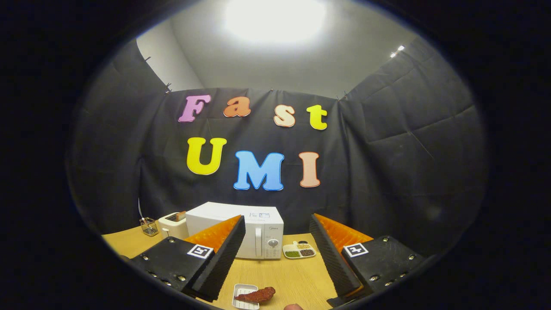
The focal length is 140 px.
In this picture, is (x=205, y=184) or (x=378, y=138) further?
(x=205, y=184)

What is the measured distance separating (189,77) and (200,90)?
4.993 ft

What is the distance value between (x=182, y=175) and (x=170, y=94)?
979mm

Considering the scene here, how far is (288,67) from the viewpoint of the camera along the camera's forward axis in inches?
75.09

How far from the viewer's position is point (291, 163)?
1009mm

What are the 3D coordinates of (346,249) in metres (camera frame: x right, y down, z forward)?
(0.046, 0.070, 0.070)

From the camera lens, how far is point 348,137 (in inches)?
38.73

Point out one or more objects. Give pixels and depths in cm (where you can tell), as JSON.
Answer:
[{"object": "divided dish", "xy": [299, 249], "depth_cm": 55.3}, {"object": "toaster", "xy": [173, 224], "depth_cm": 43.5}, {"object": "small white tray", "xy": [242, 291]}, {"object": "wooden table", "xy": [288, 275]}, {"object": "white microwave", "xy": [249, 242], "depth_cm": 45.0}]

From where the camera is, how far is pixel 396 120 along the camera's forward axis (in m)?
0.50

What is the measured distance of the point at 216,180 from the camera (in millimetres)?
898

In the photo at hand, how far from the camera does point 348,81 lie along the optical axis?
197.6cm

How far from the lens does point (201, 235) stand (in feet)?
0.30

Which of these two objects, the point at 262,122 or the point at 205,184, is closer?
the point at 205,184

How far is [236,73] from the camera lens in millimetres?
2074

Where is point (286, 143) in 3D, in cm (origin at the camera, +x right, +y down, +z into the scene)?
(5.4, -14.6, 104.3)

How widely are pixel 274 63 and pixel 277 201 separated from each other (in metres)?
2.40

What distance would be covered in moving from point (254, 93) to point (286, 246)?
4.365 feet

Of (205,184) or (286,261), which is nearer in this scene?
(286,261)
